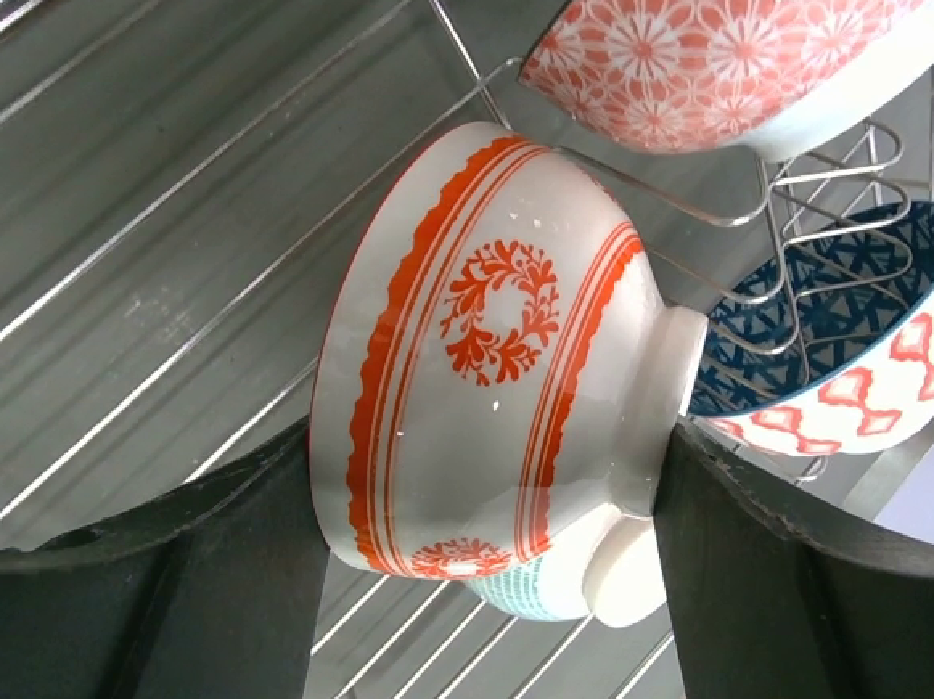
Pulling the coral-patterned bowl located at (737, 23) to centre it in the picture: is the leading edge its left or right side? left
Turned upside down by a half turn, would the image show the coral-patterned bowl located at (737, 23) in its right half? no
